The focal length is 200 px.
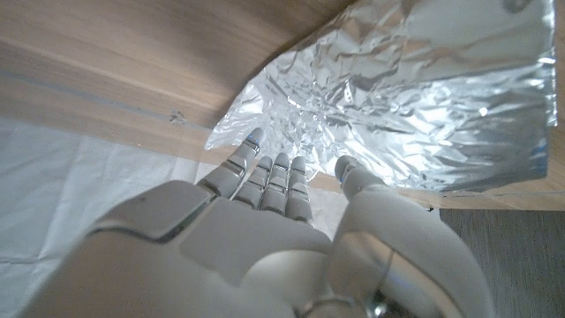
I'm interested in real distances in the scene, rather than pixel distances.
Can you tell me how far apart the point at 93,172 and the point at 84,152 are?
4.7 centimetres

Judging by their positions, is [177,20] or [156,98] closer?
[177,20]

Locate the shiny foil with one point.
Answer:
[415,97]

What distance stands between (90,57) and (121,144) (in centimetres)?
36.6

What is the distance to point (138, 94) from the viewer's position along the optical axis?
0.232 m

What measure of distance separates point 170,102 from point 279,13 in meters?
0.182

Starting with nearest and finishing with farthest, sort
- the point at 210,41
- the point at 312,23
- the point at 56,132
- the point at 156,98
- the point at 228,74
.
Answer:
the point at 312,23, the point at 210,41, the point at 228,74, the point at 156,98, the point at 56,132

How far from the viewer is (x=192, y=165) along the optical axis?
521 millimetres

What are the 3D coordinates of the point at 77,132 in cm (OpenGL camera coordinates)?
(-46.3, 6.8, -43.5)

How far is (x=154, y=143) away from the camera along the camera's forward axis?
1.401ft

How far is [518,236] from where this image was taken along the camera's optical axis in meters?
1.046

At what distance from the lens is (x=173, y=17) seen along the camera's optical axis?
5.12 inches

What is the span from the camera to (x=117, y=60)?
0.584 ft

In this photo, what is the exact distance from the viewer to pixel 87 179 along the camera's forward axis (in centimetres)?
43.8

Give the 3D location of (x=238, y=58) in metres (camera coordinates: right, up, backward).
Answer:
(-0.038, 0.080, -0.158)

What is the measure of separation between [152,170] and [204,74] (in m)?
0.406

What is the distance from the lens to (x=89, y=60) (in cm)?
18.4

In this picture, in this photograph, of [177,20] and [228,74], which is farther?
[228,74]
